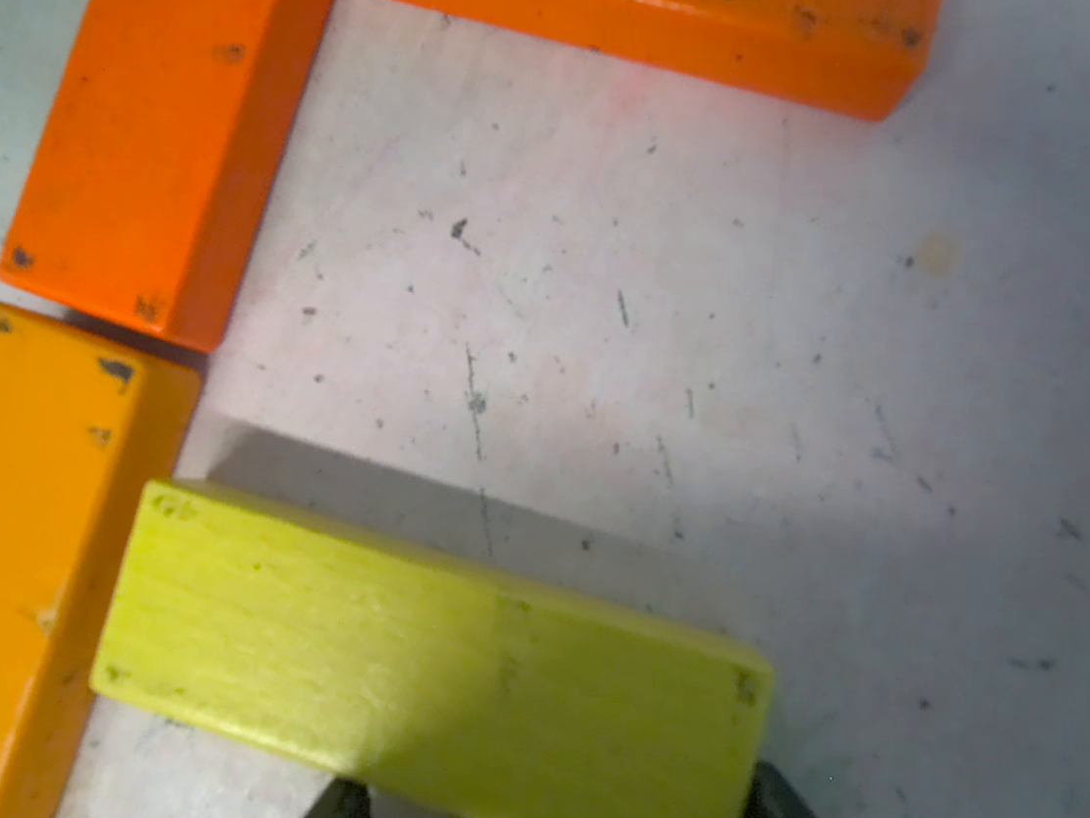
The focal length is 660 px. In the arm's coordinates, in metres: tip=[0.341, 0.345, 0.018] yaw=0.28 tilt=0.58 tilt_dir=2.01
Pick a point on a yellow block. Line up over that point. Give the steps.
Yellow block: at (536, 710)
Where the gripper would land: (538, 796)
Offset right in the picture ~ 0.001 m
Offset up in the picture ~ 0.015 m
Picture right, in the arm's axes = (cos(yaw), sin(yaw)) = (cos(0.28), sin(0.28)) = (0.961, 0.276)
Picture up, in the arm's axes = (-sin(yaw), cos(yaw)) = (-0.276, 0.961)
Move = offset right * picture right + offset up * picture up = 0.001 * (0.961, 0.276) + 0.015 * (-0.276, 0.961) = (-0.003, 0.015) m
Target = tip + move = (0.341, 0.345) + (-0.003, 0.015) = (0.338, 0.360) m
Distance to move = sqrt((-0.003)**2 + 0.015**2) = 0.015 m
Lined up already (within 0.02 m)? 0.015 < 0.02, so yes
